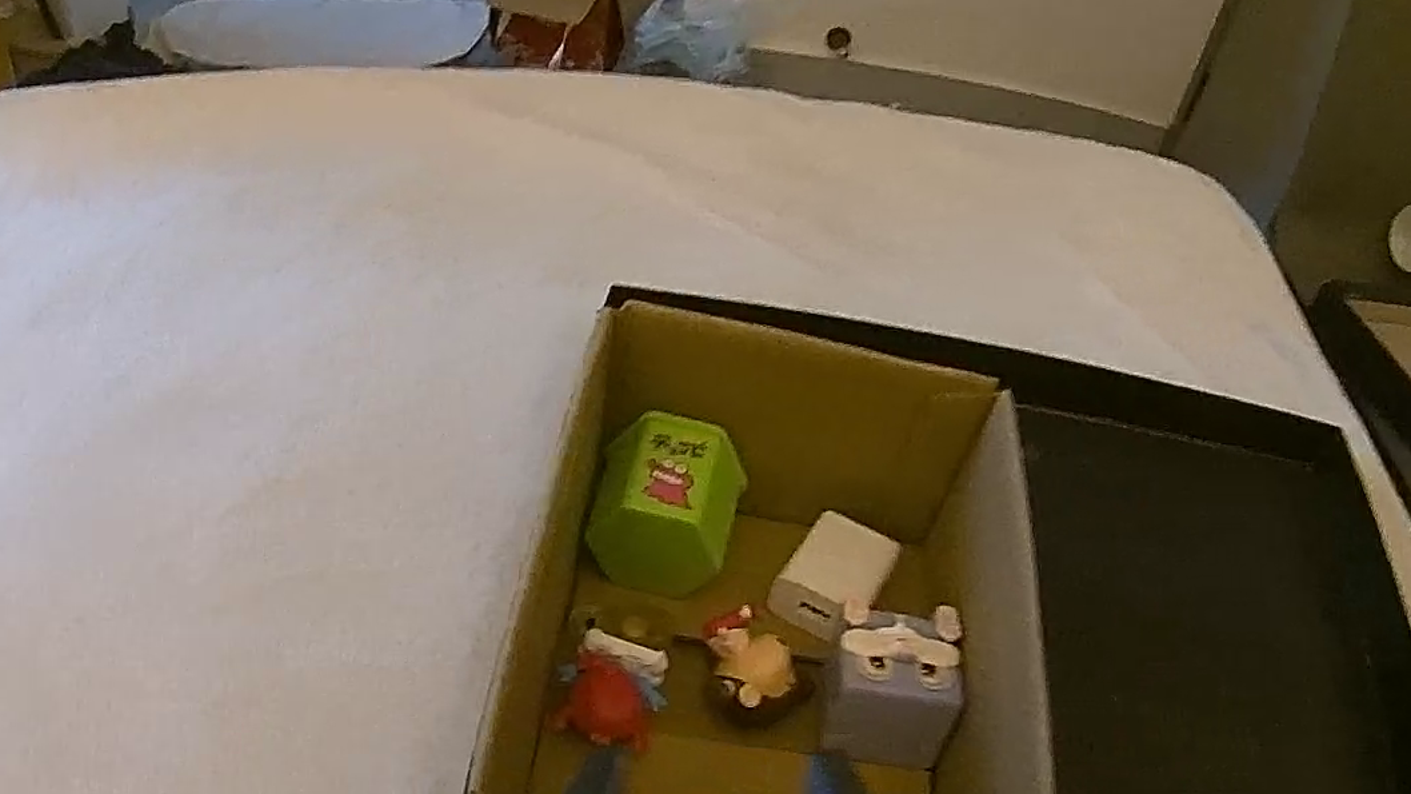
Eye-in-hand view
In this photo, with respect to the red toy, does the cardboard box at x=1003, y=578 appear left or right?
right
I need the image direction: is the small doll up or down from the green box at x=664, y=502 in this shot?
down
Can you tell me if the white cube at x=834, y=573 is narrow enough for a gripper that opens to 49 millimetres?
yes
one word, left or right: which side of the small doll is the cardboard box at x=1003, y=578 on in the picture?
right
